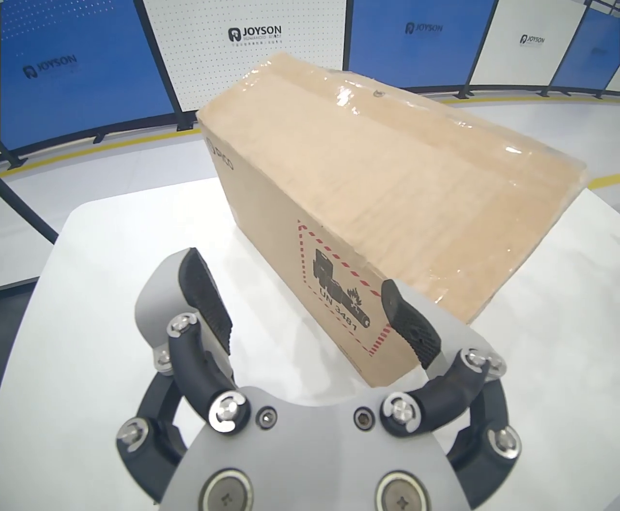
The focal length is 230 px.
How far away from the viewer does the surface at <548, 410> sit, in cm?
20.8 cm
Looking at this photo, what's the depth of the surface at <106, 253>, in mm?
335 mm
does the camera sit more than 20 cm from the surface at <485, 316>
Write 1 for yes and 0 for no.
1
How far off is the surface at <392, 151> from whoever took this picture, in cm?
16.2 cm
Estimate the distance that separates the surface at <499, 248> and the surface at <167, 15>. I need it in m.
2.416 m
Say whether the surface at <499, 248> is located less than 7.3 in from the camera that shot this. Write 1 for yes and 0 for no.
1
